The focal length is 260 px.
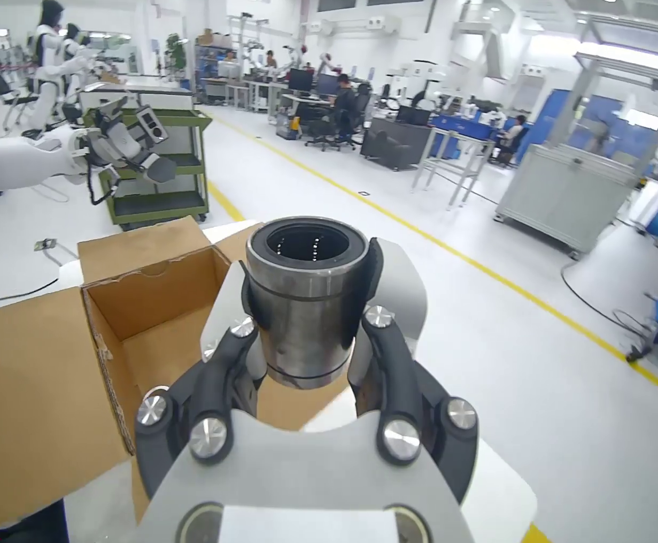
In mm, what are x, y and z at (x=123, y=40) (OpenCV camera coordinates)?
(-4354, -4908, 4575)

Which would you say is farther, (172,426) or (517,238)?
(517,238)

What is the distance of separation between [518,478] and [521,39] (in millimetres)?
7241

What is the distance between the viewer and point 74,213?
1.75 m

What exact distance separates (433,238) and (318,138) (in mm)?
3230

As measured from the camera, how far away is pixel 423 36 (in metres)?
4.94

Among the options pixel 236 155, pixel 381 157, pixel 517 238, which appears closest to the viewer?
pixel 517 238

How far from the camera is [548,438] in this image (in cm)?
111.2

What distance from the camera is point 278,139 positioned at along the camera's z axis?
4.37m

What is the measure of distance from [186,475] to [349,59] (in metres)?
7.87

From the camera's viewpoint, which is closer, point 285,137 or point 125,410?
point 125,410

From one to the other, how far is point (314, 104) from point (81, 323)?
4.98 meters

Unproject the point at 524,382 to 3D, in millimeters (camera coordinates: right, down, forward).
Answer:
(1009, 576, 1338)

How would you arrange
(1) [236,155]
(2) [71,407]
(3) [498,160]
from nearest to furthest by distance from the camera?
(2) [71,407] → (1) [236,155] → (3) [498,160]

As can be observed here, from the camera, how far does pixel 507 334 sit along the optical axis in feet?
5.24

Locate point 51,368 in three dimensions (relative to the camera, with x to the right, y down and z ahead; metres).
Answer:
(-0.338, 0.120, 0.271)

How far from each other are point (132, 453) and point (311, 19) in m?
8.64

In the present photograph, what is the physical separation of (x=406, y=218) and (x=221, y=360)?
9.167ft

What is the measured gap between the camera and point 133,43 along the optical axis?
4.68 m

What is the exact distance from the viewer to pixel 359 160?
420.4cm

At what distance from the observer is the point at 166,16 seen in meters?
4.63

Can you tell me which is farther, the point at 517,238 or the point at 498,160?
the point at 498,160

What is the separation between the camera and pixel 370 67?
18.777 ft
